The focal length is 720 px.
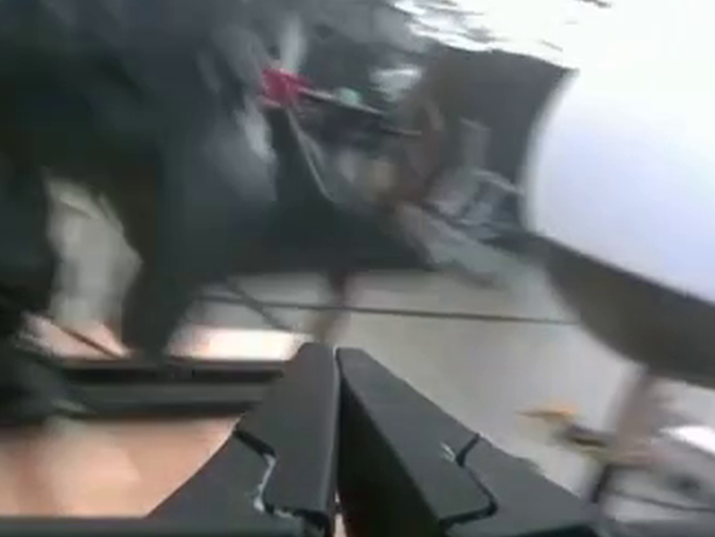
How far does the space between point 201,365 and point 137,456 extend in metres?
0.151

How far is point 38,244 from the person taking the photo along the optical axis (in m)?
0.456

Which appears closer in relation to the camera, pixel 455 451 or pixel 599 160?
pixel 455 451

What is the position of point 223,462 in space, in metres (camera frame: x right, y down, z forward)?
(-0.013, 0.018, 0.068)

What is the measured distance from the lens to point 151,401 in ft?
1.885

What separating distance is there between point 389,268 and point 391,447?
200 millimetres

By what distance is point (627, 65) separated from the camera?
0.358 meters

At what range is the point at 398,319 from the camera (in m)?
3.928

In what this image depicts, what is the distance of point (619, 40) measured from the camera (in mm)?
366

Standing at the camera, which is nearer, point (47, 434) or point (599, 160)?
point (599, 160)

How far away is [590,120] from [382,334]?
10.803ft

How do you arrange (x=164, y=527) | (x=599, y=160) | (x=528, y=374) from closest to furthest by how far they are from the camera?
(x=164, y=527) < (x=599, y=160) < (x=528, y=374)

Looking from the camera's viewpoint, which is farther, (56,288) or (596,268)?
(56,288)

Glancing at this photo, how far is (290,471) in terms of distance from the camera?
67 mm

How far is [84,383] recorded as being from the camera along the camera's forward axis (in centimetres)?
56.6

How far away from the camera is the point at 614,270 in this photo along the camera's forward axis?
0.342 metres

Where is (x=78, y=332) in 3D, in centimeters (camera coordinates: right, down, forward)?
(-27.0, 6.2, 66.6)

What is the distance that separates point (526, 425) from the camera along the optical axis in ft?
10.280

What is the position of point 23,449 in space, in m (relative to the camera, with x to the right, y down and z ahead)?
(-0.234, 0.127, 0.478)

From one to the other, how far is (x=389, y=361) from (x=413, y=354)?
0.725 ft

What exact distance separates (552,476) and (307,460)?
9.464 feet

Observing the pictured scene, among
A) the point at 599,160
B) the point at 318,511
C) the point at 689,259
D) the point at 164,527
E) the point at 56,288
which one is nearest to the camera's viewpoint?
the point at 164,527

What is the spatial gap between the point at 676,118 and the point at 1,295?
421 millimetres
